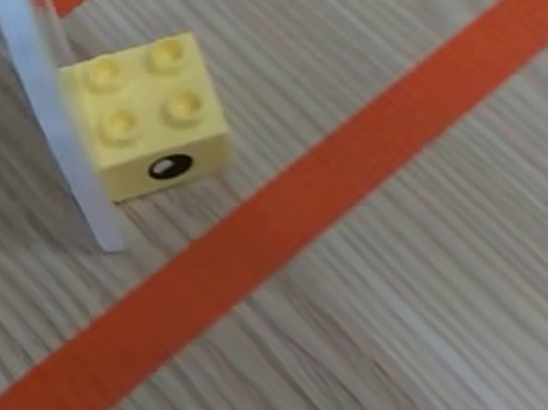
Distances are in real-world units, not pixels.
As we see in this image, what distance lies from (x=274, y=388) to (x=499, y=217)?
0.228 ft

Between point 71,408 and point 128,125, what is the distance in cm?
6.7

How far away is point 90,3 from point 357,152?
9.2 centimetres

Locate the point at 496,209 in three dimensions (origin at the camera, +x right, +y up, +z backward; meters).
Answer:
(0.056, -0.001, -0.203)

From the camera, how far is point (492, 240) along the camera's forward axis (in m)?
0.200

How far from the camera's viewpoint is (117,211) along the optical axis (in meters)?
0.210

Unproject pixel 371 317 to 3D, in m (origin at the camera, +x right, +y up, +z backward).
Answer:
(0.023, -0.027, -0.194)

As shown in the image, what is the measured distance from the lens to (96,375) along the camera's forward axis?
194 millimetres

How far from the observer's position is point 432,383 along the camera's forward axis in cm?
18.7

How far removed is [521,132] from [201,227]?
0.285 feet

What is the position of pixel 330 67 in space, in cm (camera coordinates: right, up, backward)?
(1.6, 3.8, -22.3)

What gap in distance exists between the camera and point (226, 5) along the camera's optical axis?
23.4cm

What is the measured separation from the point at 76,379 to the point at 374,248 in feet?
0.253

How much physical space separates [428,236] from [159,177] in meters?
0.068

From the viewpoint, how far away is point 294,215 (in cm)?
20.6

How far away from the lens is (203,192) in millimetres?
211

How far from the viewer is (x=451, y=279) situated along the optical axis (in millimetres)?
197

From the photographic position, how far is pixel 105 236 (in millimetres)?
198
